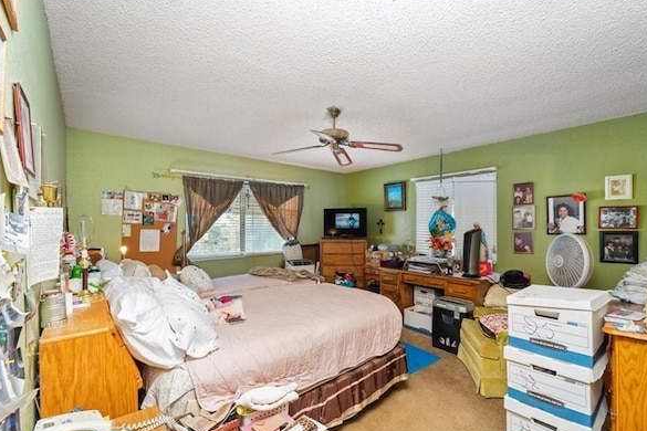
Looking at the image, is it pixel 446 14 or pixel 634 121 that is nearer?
pixel 446 14

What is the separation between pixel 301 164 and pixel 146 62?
3.26m

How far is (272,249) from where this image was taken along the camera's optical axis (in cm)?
494

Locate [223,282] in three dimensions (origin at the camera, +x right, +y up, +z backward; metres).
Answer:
(-1.22, -0.82, -3.67)

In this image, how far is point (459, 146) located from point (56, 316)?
4.24 meters

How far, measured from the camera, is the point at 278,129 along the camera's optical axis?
325 centimetres

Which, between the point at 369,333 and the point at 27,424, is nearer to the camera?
the point at 27,424

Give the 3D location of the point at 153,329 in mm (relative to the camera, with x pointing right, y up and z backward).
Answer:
(-857, -576, -1502)

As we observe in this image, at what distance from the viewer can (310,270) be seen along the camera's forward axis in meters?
4.77

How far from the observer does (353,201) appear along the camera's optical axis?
583 centimetres

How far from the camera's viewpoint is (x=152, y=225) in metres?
3.75

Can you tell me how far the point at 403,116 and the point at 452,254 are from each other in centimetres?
220

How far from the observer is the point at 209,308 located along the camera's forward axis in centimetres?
238

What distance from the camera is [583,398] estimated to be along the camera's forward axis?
1.53m

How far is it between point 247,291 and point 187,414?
176 centimetres

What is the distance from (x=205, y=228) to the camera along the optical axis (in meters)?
4.09

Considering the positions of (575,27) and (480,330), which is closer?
(575,27)

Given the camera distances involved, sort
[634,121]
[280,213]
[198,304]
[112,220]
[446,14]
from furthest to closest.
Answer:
[280,213] → [112,220] → [634,121] → [198,304] → [446,14]

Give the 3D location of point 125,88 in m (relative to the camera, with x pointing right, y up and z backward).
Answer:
(-1.51, 0.97, -2.31)

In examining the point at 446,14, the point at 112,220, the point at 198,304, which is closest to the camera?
the point at 446,14

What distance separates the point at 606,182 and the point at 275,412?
3580 millimetres

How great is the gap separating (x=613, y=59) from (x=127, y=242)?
4.66 meters

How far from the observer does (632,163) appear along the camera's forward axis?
9.32ft
